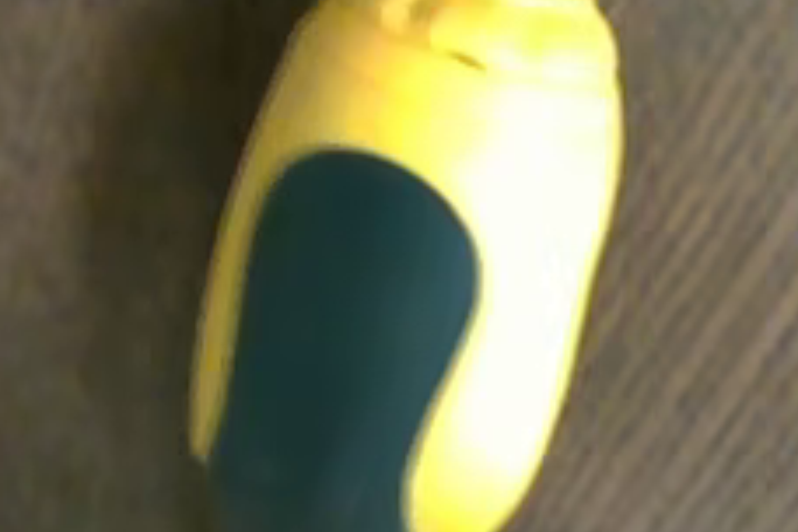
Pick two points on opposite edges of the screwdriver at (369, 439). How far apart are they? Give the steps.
Real span ≈ 3.2 cm
Edge pixels: (191, 394), (530, 481)
Span in pixels = √((530 − 191)² + (481 − 394)²) = 350 px
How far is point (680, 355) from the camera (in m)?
0.115
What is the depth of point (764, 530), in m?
0.123
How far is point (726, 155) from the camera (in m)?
0.107
